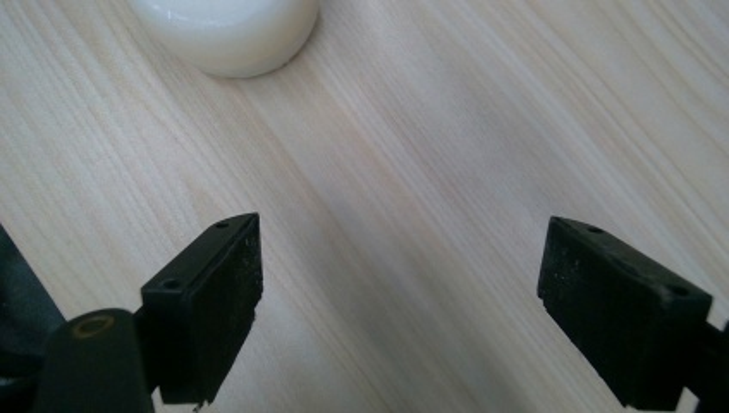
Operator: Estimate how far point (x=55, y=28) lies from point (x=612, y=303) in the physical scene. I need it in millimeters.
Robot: 215
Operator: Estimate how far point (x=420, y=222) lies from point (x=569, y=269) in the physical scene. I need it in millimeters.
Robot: 69
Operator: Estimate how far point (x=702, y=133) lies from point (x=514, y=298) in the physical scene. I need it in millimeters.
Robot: 104
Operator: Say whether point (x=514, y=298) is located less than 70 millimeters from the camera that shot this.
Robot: No.
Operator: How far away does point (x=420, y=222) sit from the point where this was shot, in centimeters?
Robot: 14.8
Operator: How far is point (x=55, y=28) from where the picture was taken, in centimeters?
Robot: 15.4
